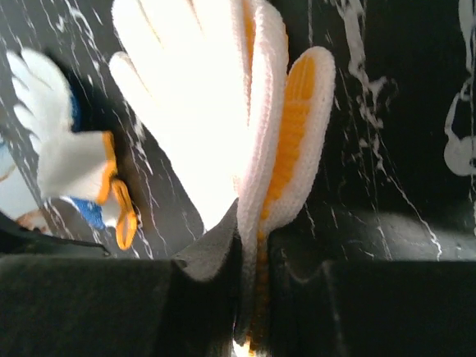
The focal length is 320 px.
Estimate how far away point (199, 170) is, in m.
0.188
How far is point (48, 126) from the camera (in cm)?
32.8
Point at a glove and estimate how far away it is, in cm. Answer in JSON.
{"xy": [77, 163], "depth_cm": 27.2}
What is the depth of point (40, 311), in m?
0.030
